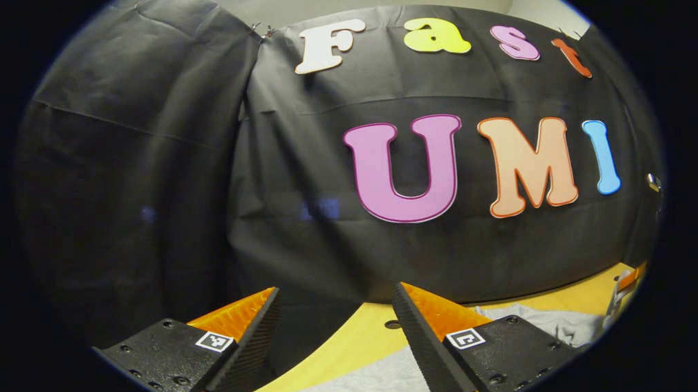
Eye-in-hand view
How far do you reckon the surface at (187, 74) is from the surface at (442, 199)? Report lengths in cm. roughly 84.5 cm
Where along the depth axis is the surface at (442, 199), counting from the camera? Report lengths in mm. roughly 553 mm
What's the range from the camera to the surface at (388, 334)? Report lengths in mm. roughly 469 mm
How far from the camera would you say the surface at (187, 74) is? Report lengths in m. roughly 0.419 m
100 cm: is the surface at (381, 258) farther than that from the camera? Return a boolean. false
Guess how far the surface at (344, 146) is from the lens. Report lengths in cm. roughly 64.7 cm
